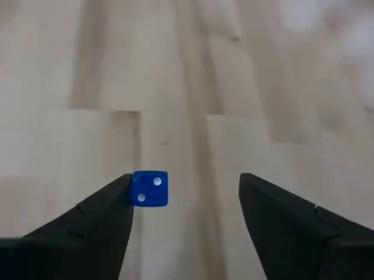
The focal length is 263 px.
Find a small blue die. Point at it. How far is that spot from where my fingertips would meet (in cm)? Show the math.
Where the fingertips would meet: pixel (189, 182), depth ≈ 11.0 cm
Small blue die: pixel (149, 189), depth ≈ 9.7 cm
Forward = object depth - fingertip depth = 9.7 - 11.0 = -1.3 cm
Right of the fingertips ≈ -1.6 cm
Down from the fingertips ≈ 0.0 cm
Distance = √(forward² + right² + down²) = √((-1.3)² + (-1.6)² + 0.0²) = 2.1 cm
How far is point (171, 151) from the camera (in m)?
0.16
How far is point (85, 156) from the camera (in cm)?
14.6
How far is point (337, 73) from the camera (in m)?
0.21
